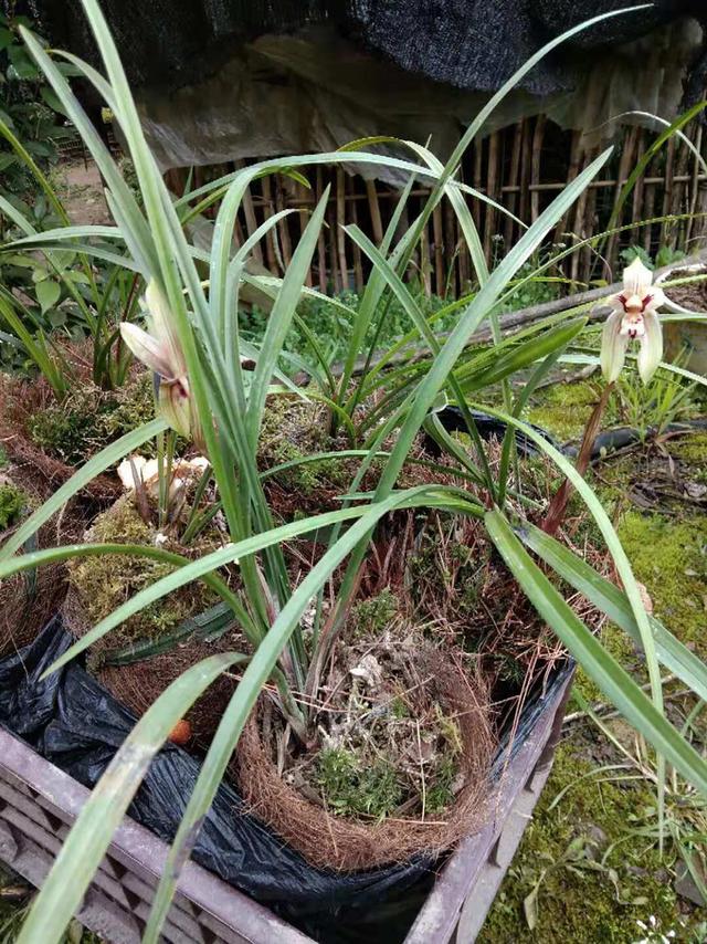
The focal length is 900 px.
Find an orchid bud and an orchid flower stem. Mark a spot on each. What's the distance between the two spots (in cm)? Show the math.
Orchid bud: pixel (165, 363), depth ≈ 36.1 cm
Orchid flower stem: pixel (580, 465), depth ≈ 46.8 cm
Offset in the image plane ≈ 19.8 cm
Depth offset = 46.8 - 36.1 = 10.7 cm
Straight-line distance = √(offset in the image plane² + depth offset²) = √(19.8² + 10.7²) = 22.5 cm
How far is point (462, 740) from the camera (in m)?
0.448
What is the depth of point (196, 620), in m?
0.485
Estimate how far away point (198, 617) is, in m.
0.485
